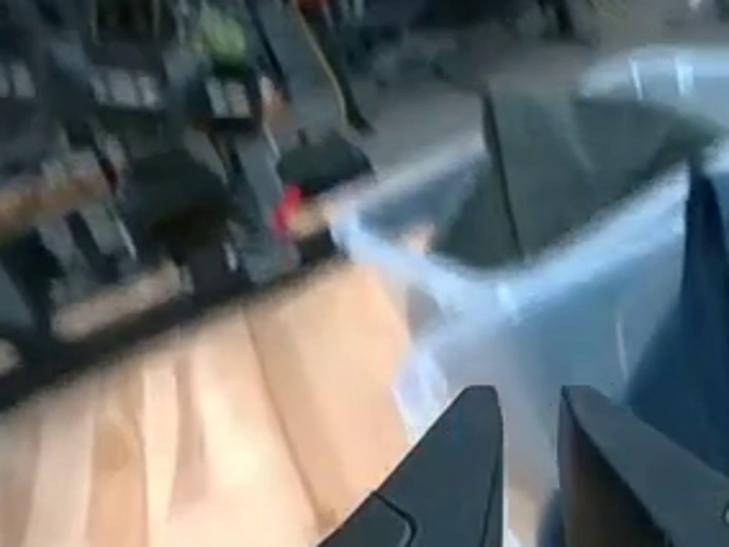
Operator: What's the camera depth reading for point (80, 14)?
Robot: 60.8 cm
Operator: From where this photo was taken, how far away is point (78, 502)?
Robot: 59.9 cm
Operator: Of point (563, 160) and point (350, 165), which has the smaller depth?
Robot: point (563, 160)
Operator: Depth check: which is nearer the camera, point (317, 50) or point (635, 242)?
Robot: point (635, 242)
